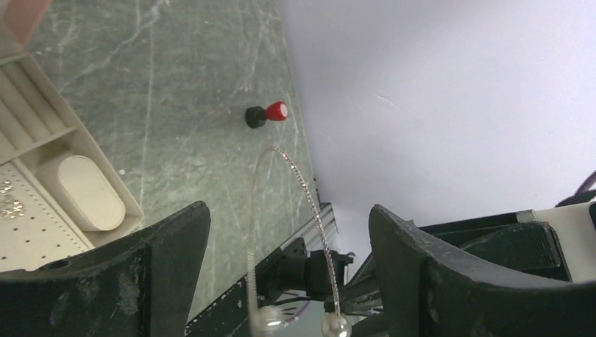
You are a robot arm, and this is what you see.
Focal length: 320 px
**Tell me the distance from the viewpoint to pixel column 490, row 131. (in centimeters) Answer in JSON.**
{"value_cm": 65.4}

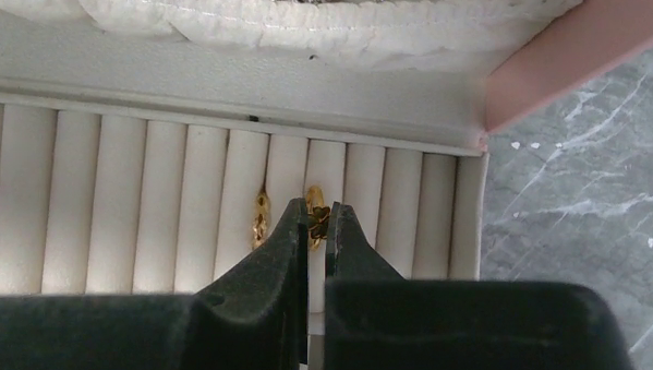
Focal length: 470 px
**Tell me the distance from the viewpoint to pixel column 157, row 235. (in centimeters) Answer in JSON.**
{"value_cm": 15.7}

